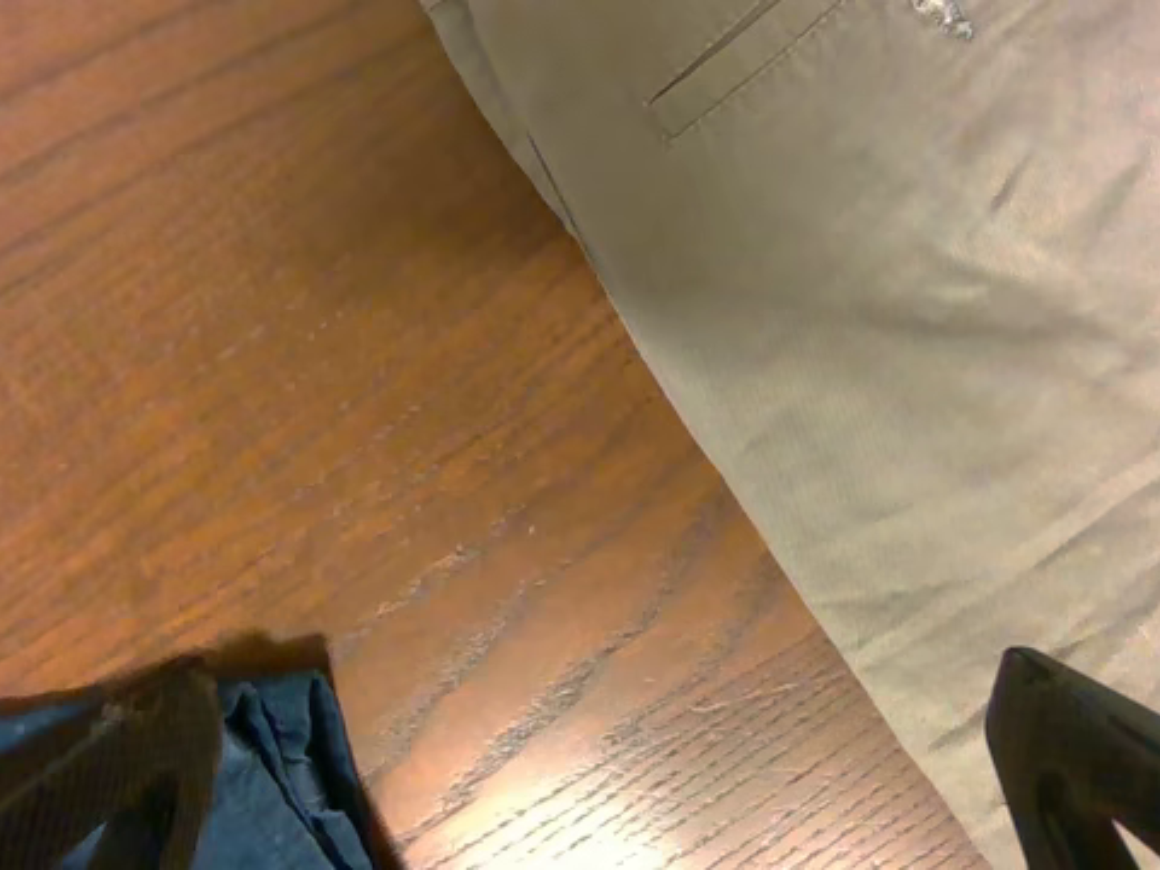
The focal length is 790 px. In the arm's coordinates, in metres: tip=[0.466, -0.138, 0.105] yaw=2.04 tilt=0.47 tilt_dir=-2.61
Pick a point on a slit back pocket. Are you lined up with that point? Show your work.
Slit back pocket: at (735, 49)
Where the gripper would land: (613, 583)
Error right in the image ≈ 0.030 m
Error up in the image ≈ 0.132 m
Image right, in the arm's axes = (cos(yaw), sin(yaw)) = (cos(2.04), sin(2.04)) = (-0.452, 0.892)
Image up, in the arm's axes = (-sin(yaw), cos(yaw)) = (-0.892, -0.452)
Move = error right × image right + error up × image up = 0.030 × (-0.452, 0.892) + 0.132 × (-0.892, -0.452) = (-0.131, -0.033) m
New position = tip + move = (0.466, -0.138) + (-0.131, -0.033) = (0.335, -0.171) m
Distance to move = √((-0.131)² + (-0.033)²) = 0.135 m
Lined up (within 0.02 m)? 0.135 ≥ 0.02, so no
